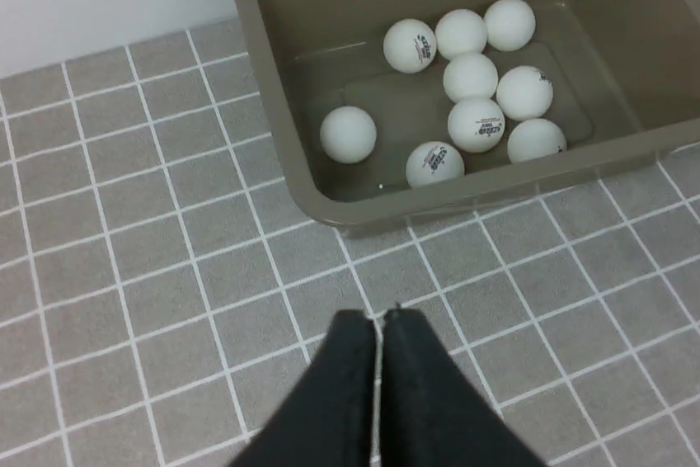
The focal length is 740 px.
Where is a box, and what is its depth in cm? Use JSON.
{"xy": [691, 30], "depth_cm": 51.1}
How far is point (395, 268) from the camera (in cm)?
49.3
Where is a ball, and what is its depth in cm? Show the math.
Pixel: (471, 77)
Edges: (443, 79), (497, 73)
Apparent span = sqrt((497 - 443)^2 + (79 - 73)^2) = 54 px
Physical span ≈ 3.9 cm
Depth = focal length * physical span / apparent span = 740 * 3.9 / 54 = 53.4 cm
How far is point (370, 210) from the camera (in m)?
0.408
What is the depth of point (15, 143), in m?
0.529
